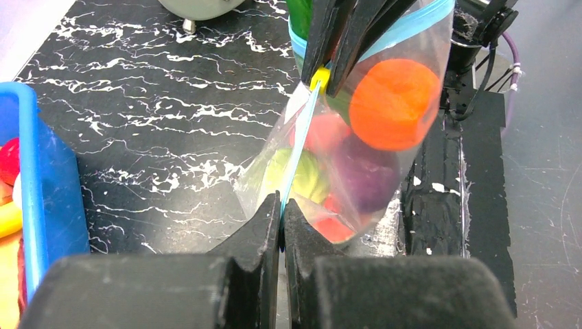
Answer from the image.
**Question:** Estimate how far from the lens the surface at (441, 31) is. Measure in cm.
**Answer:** 17.5

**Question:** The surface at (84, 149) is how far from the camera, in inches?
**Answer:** 18.4

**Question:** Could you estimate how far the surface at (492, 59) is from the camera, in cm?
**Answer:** 44.6

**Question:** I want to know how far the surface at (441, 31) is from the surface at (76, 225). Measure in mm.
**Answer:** 441

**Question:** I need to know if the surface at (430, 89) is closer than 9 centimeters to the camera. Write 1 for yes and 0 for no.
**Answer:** 0

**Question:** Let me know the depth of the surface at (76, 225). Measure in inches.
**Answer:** 14.8

